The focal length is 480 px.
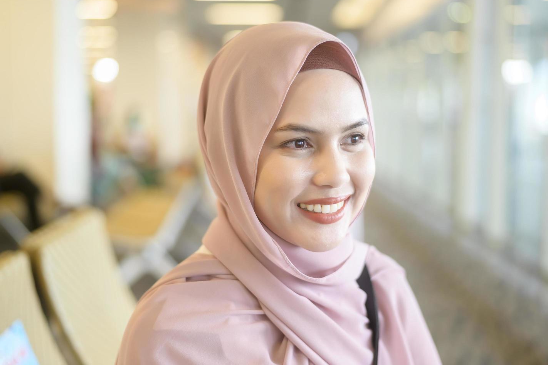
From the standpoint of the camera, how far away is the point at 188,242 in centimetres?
558

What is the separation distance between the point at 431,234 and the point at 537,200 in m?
2.15

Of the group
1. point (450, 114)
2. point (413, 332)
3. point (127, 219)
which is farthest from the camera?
point (450, 114)

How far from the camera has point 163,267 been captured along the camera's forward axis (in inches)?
146

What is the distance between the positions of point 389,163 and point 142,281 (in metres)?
8.48

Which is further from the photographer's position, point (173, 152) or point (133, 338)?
point (173, 152)

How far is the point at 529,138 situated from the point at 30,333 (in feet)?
13.5

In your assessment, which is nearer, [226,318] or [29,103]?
[226,318]

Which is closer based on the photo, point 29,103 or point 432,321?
point 432,321

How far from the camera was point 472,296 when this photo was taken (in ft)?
12.9

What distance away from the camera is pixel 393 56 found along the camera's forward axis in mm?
10320

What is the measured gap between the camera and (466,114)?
17.9ft

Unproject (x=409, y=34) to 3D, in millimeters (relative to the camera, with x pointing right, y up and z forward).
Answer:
(2453, 2670, 8703)

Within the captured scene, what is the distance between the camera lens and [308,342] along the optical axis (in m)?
0.91

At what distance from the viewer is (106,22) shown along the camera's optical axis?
26.4 feet

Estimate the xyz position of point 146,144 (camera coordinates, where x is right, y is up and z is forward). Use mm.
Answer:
(-2174, 641, 8228)

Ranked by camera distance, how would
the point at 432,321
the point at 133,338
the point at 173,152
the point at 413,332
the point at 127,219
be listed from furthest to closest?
the point at 173,152, the point at 127,219, the point at 432,321, the point at 413,332, the point at 133,338

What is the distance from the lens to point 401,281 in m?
1.12

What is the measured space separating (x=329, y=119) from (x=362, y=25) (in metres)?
11.8

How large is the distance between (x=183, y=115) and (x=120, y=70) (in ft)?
9.63

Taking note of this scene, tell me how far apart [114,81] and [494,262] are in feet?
21.0

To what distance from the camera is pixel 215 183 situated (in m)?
1.04

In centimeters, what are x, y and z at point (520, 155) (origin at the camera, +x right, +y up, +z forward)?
(224, 25, 435)
